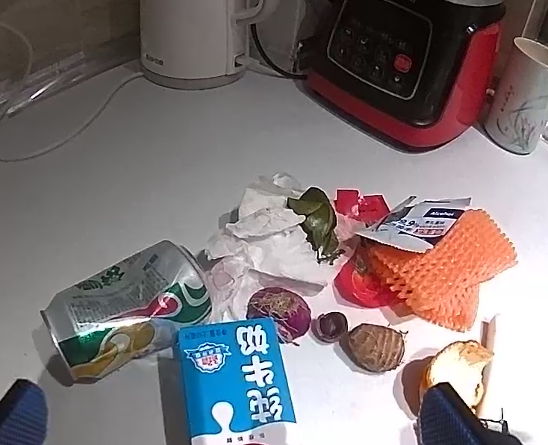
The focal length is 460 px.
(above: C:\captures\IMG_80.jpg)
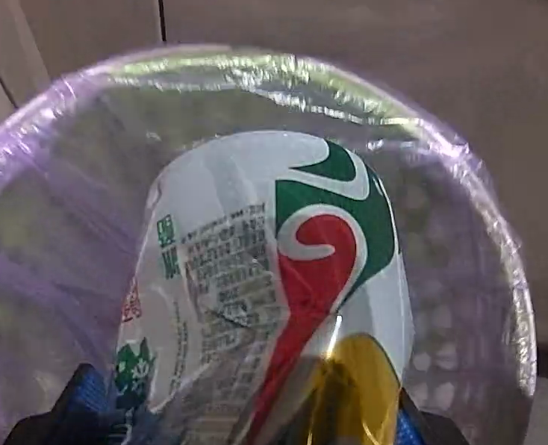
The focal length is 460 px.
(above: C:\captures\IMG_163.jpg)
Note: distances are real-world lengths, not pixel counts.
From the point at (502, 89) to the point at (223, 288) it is 20.8 centimetres.
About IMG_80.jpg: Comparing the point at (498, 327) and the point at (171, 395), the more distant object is the point at (498, 327).
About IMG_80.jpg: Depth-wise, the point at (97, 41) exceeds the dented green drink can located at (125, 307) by 29.3 centimetres.
